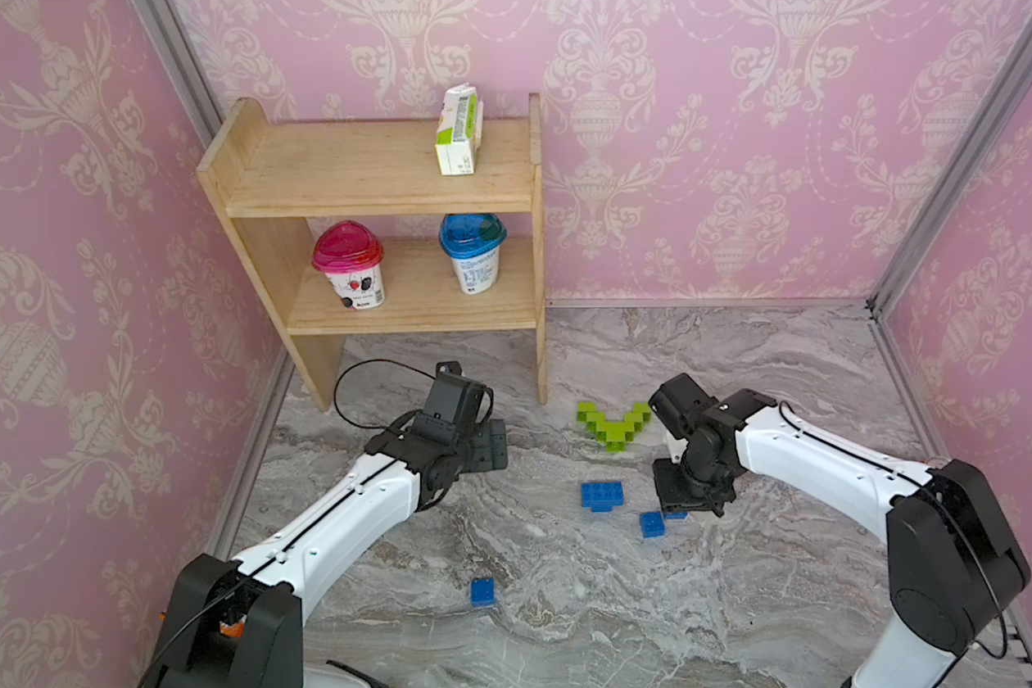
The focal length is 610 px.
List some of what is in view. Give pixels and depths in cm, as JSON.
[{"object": "green lego pair", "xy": [615, 434], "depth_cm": 100.2}, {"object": "green long lego", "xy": [617, 436], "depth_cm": 100.1}, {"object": "blue large lego", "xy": [596, 496], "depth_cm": 92.8}, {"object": "pink lid yogurt cup", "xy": [350, 255], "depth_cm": 84.5}, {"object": "wooden two-tier shelf", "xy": [262, 205], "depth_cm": 73.9}, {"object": "blue small lego", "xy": [482, 591], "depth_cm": 85.3}]
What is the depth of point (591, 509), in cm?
94.2
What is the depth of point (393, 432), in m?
0.641
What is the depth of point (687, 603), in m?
0.860
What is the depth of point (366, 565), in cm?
89.7
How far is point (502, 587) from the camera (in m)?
0.873
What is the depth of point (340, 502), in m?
0.533
